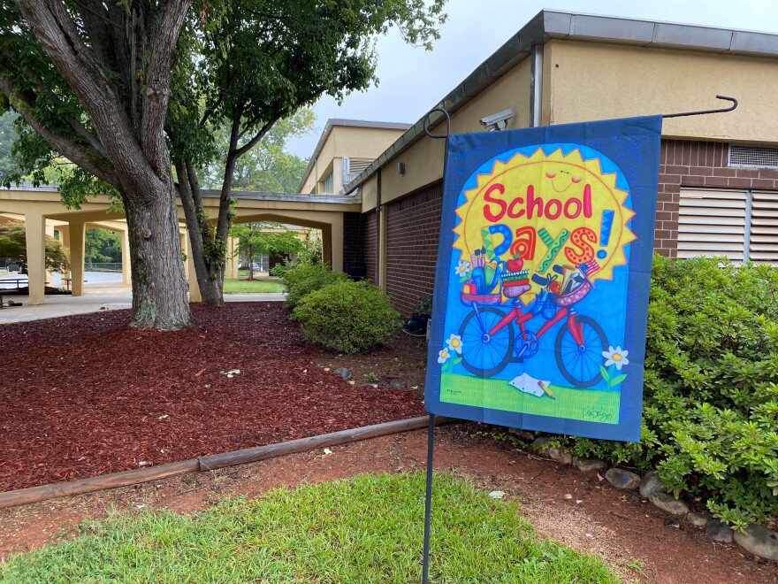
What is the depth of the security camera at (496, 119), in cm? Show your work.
Endpoints: (480, 124), (513, 112)
True size ≈ 37.7 cm
Size in the image = sqrt((513 - 480)^2 + (124 - 112)^2) = 35 px
Focal length ≈ 480 px
Depth = focal length * true size / size in the image = 480 * 37.7 / 35 = 517.0 cm
